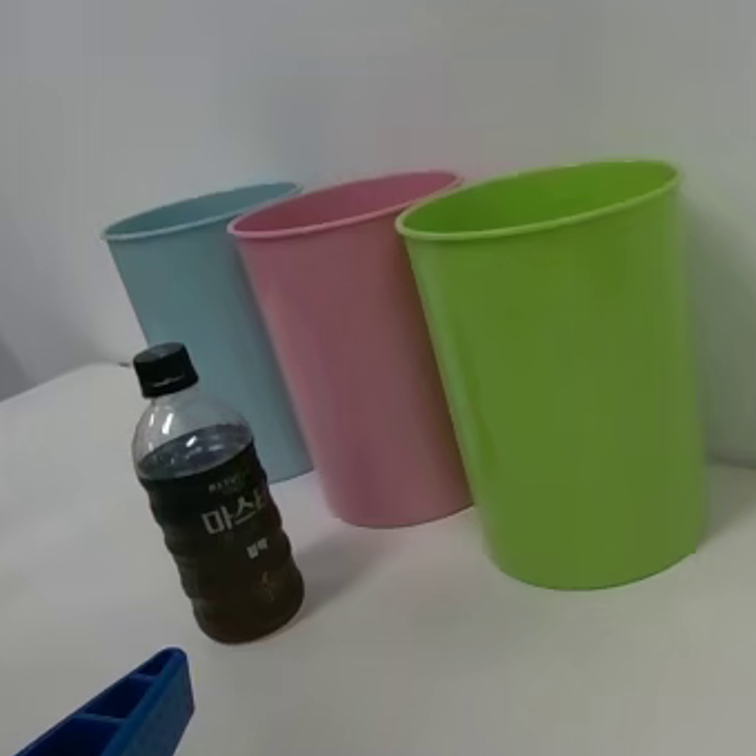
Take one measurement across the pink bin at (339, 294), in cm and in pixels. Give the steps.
Real size: about 25.8 cm
Edge pixels: (344, 186), (355, 523)
Size in pixels = sqrt((355 - 344)^2 + (523 - 186)^2) = 337 px
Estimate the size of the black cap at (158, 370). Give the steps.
Real size: about 2.9 cm
Edge pixels: (139, 377), (190, 360)
Size in pixels = sqrt((190 - 139)^2 + (377 - 360)^2) = 54 px
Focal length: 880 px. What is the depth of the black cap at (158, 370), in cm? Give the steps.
Distance = focal length * real size / size in pixels = 880 * 2.9 / 54 = 47.3 cm
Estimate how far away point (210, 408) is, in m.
0.501
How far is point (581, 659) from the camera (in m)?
0.466
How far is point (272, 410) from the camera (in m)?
0.700
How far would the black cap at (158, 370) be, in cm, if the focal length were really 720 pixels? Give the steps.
Distance = focal length * real size / size in pixels = 720 * 2.9 / 54 = 38.7 cm
